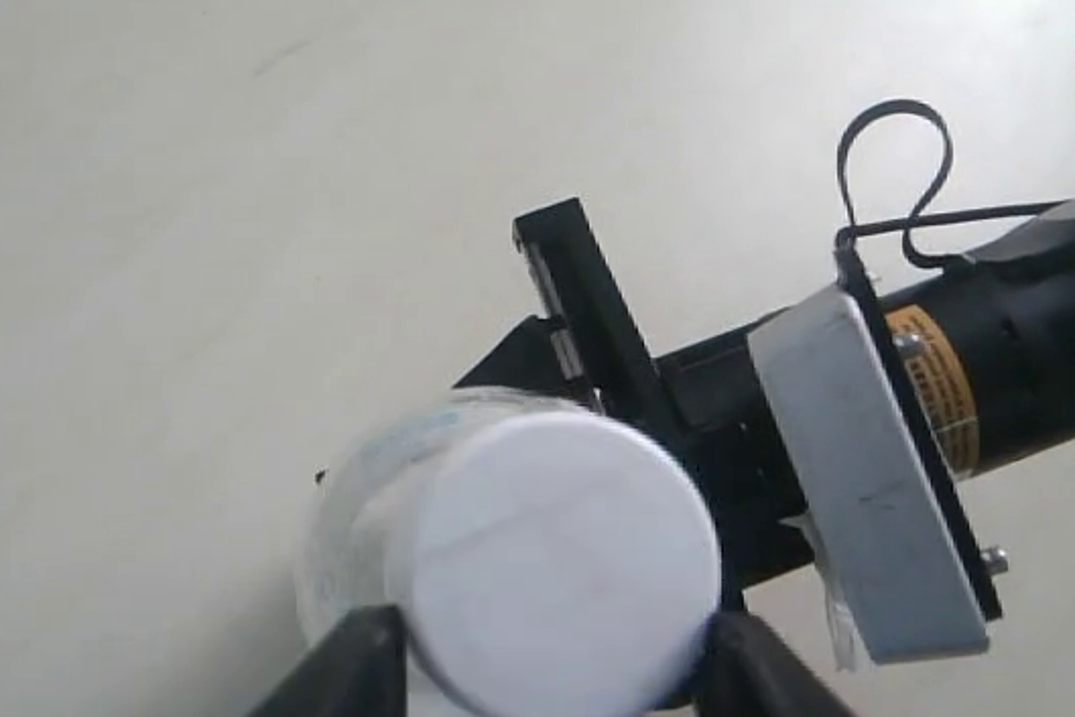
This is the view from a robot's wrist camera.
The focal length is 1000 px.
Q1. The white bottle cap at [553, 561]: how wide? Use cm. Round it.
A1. 4 cm.

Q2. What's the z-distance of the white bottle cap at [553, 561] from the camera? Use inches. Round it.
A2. 4 in.

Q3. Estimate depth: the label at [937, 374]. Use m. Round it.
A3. 0.24 m.

